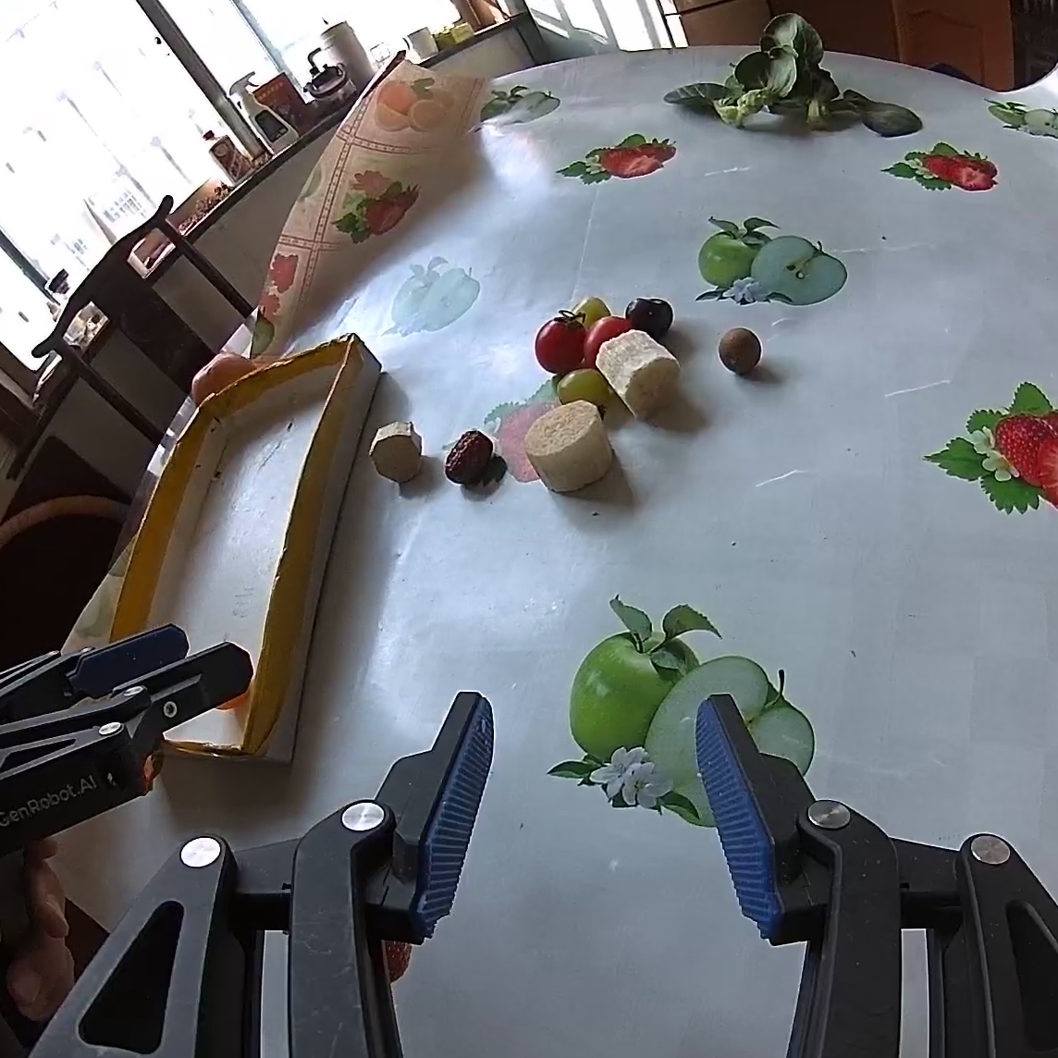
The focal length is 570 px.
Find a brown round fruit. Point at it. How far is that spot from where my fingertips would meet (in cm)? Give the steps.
Where the fingertips would meet: pixel (595, 718), depth ≈ 12.9 cm
Brown round fruit: pixel (470, 456), depth ≈ 28.8 cm
Forward = object depth - fingertip depth = 28.8 - 12.9 = 15.9 cm
Right of the fingertips ≈ -6.4 cm
Down from the fingertips ≈ -9.1 cm
Distance = √(forward² + right² + down²) = √(15.9² + (-6.4)² + (-9.1)²) = 19.4 cm
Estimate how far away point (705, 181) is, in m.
0.339
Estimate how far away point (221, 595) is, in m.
0.332
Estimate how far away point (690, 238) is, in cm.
32.4
